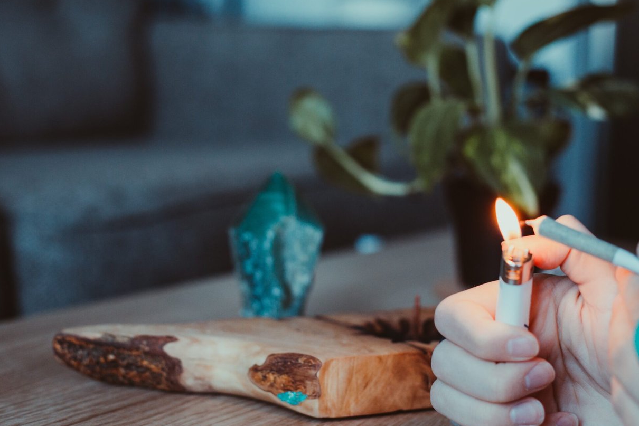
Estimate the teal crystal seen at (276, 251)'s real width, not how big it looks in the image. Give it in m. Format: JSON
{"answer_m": 0.052}

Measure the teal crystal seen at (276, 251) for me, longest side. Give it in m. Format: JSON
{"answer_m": 0.085}

